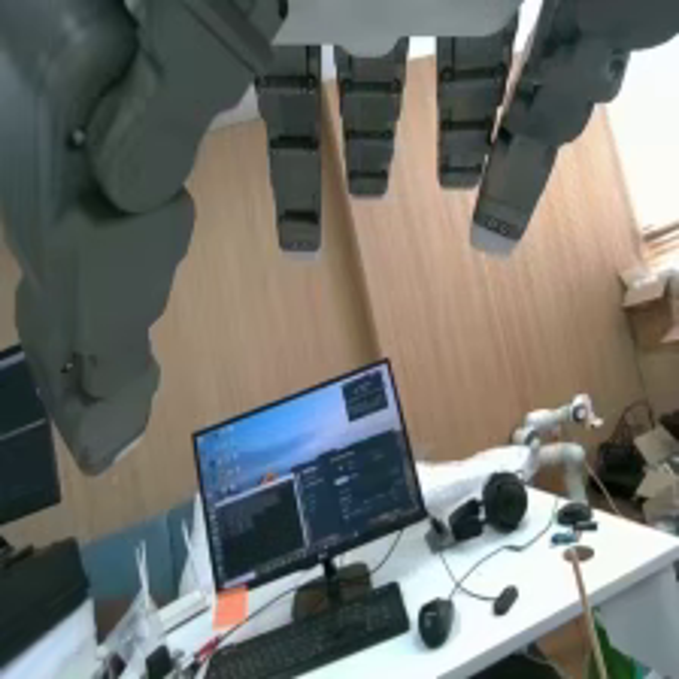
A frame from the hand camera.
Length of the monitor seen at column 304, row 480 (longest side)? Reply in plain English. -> Somewhere around 0.533 m.
